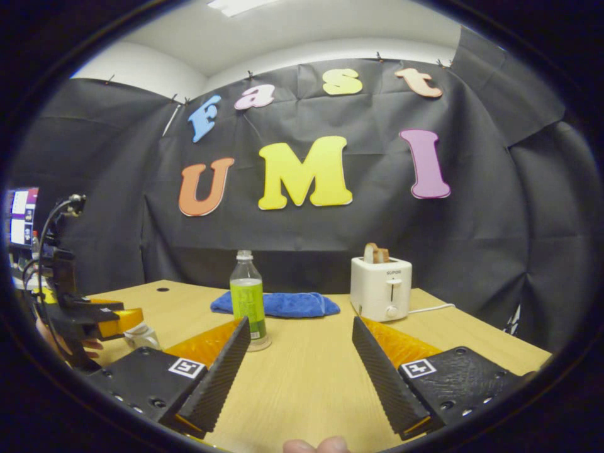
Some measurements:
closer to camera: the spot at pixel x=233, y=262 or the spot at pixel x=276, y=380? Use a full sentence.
In this photo, of the spot at pixel x=233, y=262 and the spot at pixel x=276, y=380, the one closer to the camera is the spot at pixel x=276, y=380.

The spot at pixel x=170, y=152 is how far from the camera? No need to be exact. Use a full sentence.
Along the camera's viewing axis, the spot at pixel x=170, y=152 is 100 centimeters out.

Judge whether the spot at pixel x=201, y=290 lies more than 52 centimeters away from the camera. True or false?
true

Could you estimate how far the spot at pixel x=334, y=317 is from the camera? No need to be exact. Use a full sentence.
The depth at the spot at pixel x=334, y=317 is 48 centimeters.

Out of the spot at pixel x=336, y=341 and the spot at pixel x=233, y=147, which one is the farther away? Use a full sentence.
Of the spot at pixel x=336, y=341 and the spot at pixel x=233, y=147, the more remote from the camera is the spot at pixel x=233, y=147.

